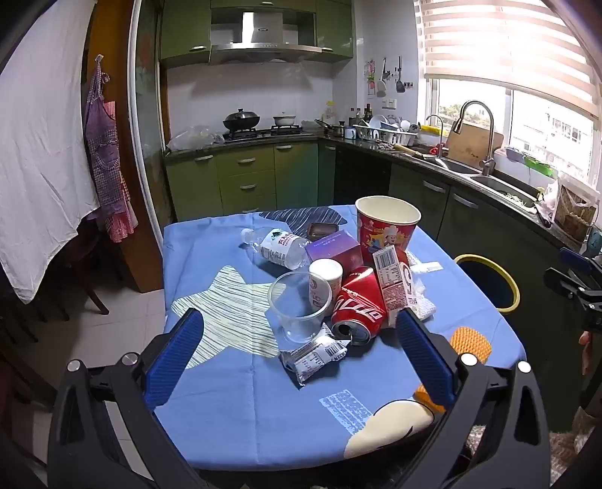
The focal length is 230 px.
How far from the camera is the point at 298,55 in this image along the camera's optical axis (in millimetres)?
1567

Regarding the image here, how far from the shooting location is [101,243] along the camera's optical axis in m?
1.219

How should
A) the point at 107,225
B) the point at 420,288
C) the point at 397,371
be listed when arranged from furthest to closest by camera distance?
the point at 107,225 → the point at 420,288 → the point at 397,371

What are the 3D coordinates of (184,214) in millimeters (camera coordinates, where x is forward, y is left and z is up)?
(1736, 940, 257)

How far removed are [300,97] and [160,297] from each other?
224.4 centimetres

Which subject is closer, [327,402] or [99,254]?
[327,402]

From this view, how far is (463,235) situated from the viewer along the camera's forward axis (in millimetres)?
829

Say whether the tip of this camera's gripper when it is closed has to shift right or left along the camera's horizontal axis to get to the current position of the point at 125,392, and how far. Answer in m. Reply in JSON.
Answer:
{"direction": "left", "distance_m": 0.053}

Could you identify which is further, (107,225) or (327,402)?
(107,225)

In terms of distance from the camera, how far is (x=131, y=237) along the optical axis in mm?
1143

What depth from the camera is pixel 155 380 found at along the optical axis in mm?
59

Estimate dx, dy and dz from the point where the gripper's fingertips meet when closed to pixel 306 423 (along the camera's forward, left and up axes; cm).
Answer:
(7.6, -0.9, -16.7)

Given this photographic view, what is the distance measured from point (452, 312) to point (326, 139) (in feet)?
5.500

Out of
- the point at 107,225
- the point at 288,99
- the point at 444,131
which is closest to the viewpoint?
the point at 107,225

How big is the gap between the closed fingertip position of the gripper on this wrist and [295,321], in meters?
0.163

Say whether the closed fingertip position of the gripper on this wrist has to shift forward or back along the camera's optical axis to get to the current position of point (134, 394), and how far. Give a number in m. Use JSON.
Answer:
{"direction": "back", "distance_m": 0.085}

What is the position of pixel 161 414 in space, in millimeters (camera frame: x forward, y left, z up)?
(197, 174, -215)

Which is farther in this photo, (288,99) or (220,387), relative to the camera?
(288,99)

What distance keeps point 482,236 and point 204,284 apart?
100.3cm

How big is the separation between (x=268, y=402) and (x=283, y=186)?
1848mm

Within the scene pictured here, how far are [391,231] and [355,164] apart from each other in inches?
48.27

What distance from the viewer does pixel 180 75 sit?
4.936ft

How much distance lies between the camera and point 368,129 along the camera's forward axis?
155.1 cm

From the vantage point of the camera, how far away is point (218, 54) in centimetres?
133.1

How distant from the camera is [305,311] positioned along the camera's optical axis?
0.358 metres

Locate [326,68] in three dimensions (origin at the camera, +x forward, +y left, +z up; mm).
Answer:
(1968, -312, 1948)

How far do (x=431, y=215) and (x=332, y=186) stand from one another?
0.984 m
